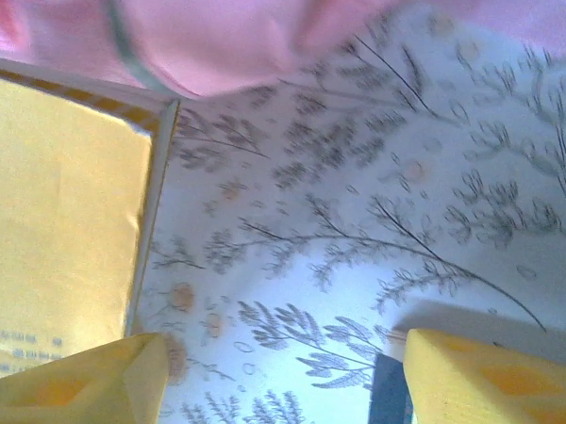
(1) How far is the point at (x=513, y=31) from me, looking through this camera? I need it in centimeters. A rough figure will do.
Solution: ~14 centimeters
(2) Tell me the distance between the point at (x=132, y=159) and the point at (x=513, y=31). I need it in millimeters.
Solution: ~152 millimeters
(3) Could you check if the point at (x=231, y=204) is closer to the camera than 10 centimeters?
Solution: no
